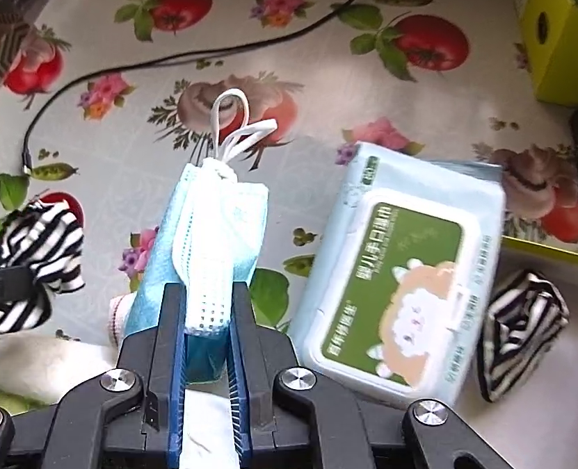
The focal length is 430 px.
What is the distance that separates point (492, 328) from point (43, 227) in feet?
0.84

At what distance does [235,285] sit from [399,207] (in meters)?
0.11

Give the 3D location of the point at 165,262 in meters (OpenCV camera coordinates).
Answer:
(-0.039, 0.009, 0.132)

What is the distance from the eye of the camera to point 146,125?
331mm

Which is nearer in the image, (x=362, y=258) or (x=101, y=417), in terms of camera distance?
(x=101, y=417)

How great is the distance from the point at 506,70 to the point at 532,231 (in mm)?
137

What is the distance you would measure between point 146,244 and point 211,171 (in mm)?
171

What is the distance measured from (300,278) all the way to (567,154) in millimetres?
222

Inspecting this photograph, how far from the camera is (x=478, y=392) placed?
0.22 meters

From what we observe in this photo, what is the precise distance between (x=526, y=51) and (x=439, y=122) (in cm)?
12.1

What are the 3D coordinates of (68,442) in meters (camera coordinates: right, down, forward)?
(-0.032, 0.034, 0.055)

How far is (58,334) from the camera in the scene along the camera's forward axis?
0.28m

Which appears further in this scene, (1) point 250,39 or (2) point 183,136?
(1) point 250,39

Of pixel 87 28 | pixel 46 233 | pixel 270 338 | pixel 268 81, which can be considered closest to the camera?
pixel 270 338

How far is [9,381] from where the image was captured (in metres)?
0.21

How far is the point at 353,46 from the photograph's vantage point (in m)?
0.33

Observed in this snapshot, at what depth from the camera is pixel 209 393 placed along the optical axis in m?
0.25

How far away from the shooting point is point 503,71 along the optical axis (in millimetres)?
302

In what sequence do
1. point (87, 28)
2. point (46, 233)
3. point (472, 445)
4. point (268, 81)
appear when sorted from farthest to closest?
point (87, 28) → point (268, 81) → point (46, 233) → point (472, 445)

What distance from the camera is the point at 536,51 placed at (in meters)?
0.28

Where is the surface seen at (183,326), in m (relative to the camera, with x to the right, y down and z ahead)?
(-0.025, 0.023, 0.102)

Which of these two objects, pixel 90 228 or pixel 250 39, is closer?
pixel 90 228

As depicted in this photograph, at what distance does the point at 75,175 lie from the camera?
12.73 inches
